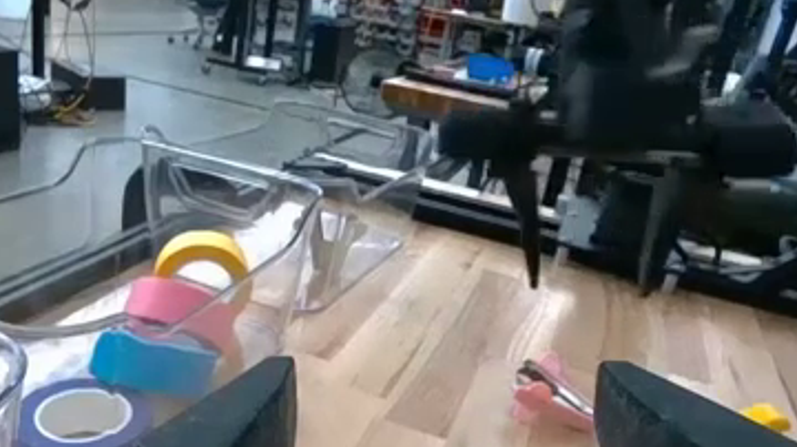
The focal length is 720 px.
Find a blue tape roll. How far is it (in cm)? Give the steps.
Location: (142, 364)
Edge pixels: (93, 353), (214, 370)
Apparent span = √((214 − 93)² + (370 − 353)²) = 122 px
True span ≈ 6.2 cm
Distance = focal length × true span ÷ apparent span = 720 × 6.2 ÷ 122 = 36.6 cm
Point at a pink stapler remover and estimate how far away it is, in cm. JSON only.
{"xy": [545, 397], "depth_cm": 46.2}
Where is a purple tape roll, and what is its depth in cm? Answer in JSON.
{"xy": [87, 419], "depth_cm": 33.4}
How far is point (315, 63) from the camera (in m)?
4.79
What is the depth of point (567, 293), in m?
0.66
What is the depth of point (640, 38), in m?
0.35
